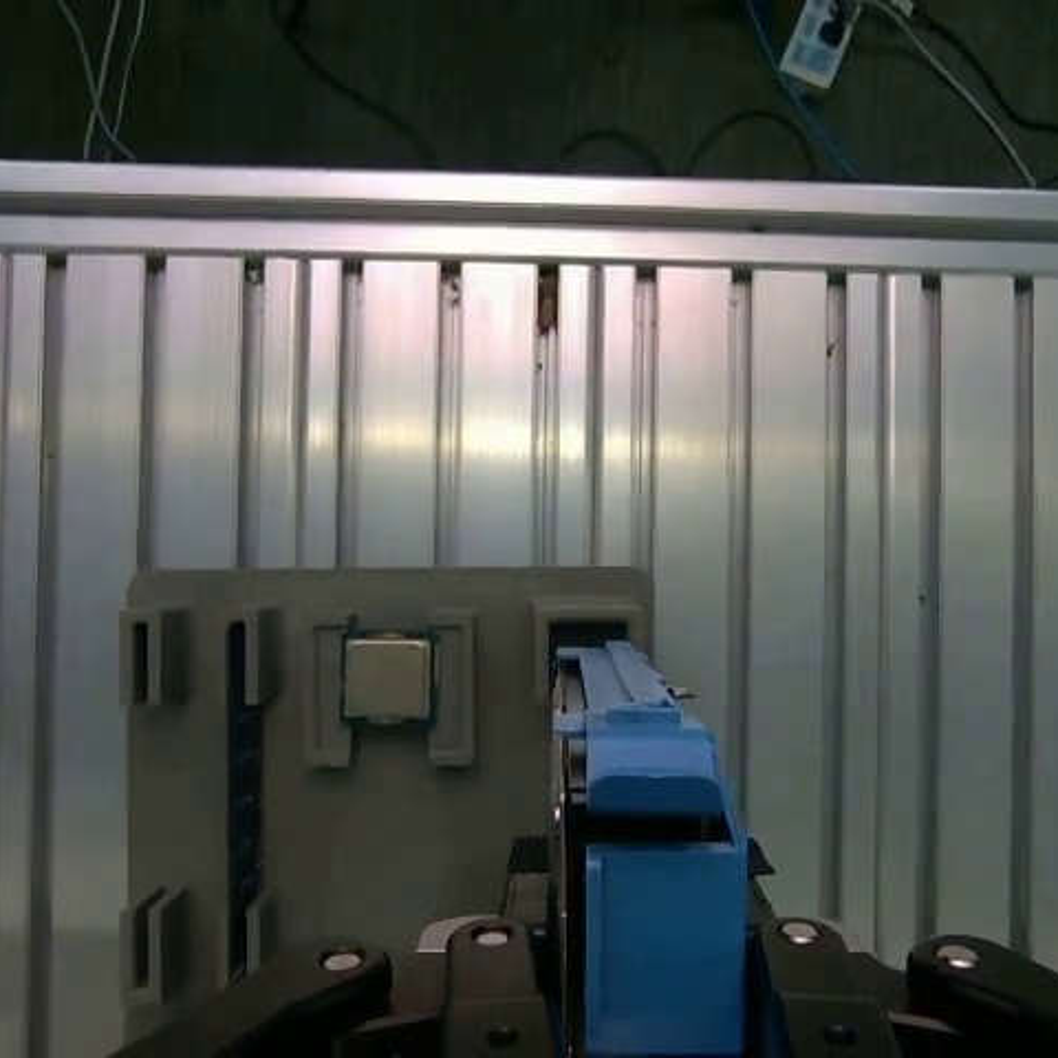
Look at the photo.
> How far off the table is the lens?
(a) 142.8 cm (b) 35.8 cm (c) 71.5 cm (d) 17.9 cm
(b) 35.8 cm
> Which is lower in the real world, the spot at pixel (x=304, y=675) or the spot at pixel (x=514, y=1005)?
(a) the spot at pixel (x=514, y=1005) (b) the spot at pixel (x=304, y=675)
(b) the spot at pixel (x=304, y=675)
